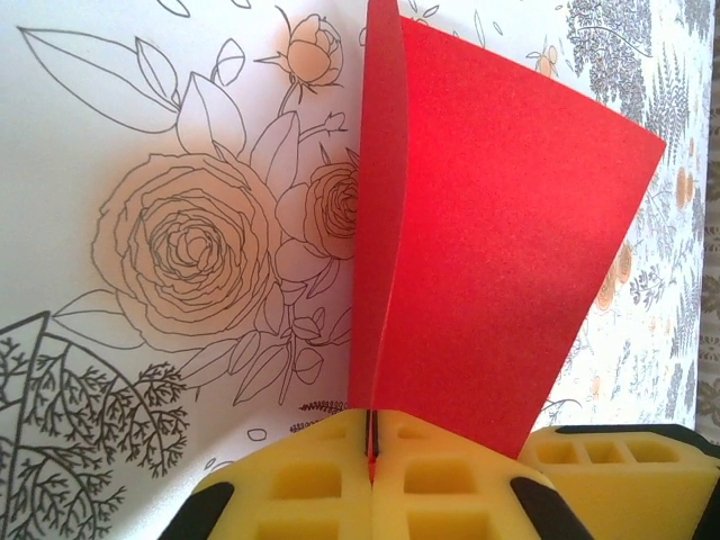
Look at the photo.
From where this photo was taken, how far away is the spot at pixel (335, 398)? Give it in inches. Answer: 5 inches
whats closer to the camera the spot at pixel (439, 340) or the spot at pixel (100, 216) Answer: the spot at pixel (100, 216)
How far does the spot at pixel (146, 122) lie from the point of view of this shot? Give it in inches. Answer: 3 inches
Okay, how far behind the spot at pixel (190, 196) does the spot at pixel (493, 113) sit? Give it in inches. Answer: 1 inch
